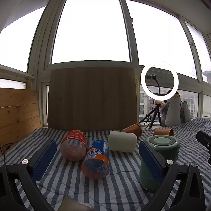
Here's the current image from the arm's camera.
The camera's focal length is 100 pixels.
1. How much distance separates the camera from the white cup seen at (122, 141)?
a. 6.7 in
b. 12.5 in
b
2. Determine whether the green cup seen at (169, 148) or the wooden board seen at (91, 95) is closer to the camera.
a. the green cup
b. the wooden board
a
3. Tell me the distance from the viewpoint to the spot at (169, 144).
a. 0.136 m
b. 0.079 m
a
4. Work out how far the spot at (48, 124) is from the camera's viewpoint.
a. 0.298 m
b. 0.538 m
b
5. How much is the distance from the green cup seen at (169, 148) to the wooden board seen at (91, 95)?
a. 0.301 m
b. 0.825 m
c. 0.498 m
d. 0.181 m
c
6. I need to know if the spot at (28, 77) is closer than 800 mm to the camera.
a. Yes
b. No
a
